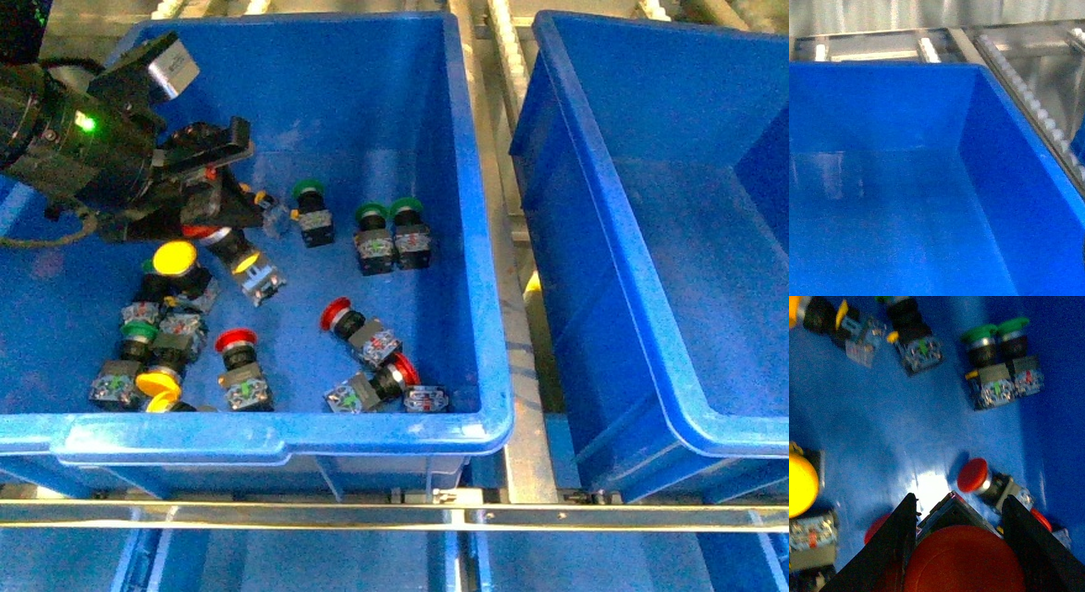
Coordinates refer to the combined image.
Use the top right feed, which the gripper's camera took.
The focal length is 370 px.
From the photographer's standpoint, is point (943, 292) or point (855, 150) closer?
point (943, 292)

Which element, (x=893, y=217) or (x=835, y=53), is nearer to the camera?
(x=893, y=217)

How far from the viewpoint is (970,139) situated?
0.663 metres

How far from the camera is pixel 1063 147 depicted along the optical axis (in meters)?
0.645

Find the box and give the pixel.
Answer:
(872,103)

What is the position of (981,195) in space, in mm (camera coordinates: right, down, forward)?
(70, 78, 606)

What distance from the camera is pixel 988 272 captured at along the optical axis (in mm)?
496

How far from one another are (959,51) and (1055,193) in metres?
0.648

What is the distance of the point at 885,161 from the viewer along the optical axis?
66.3 centimetres

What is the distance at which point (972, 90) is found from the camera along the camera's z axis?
65.8cm

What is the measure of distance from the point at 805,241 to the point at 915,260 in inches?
6.18

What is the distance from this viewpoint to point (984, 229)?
1.834ft

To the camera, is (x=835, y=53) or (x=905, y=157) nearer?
(x=905, y=157)

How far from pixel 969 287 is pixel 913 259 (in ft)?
0.270

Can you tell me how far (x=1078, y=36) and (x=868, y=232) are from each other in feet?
2.889

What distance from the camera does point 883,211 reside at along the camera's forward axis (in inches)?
22.29

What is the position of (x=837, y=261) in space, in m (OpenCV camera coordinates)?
(-0.134, 0.153, 0.480)

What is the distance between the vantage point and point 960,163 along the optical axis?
0.685 m
